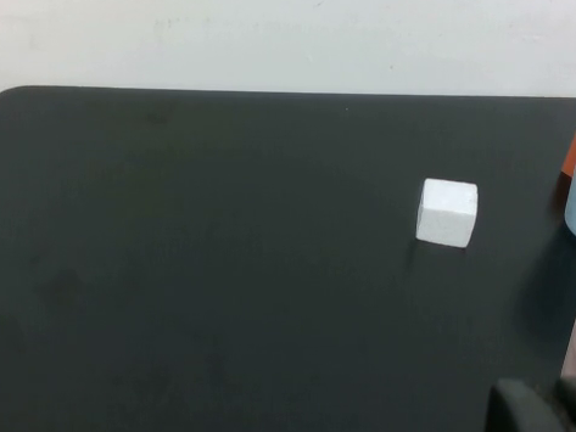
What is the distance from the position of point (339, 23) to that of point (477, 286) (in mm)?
269

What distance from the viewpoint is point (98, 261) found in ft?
1.488

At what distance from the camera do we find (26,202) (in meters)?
0.495

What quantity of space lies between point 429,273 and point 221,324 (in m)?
0.138

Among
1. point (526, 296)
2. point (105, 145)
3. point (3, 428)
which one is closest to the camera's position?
point (3, 428)

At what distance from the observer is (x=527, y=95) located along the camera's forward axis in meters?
0.677

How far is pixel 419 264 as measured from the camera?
18.60 inches

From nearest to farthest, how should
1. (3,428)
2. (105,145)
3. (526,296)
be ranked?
(3,428) < (526,296) < (105,145)

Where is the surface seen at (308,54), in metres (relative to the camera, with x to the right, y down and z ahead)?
(0.017, -0.137, 0.633)

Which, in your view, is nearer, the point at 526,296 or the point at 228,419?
the point at 228,419

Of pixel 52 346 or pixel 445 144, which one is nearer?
pixel 52 346

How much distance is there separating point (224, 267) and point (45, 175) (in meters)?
0.158

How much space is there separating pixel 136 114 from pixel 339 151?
0.543 feet

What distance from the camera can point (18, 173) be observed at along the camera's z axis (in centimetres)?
52.1

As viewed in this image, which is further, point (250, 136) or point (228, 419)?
point (250, 136)

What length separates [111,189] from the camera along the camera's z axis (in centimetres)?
51.3

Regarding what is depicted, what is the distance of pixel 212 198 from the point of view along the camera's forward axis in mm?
514

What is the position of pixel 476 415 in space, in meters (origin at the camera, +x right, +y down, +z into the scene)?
(0.096, 0.102, 0.381)

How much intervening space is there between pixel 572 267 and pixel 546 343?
0.255ft

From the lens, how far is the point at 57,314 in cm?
41.4

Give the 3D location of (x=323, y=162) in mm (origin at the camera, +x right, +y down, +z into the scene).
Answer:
(27, -40, 561)

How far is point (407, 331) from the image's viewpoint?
425 millimetres

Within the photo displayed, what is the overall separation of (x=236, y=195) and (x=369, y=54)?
0.201m
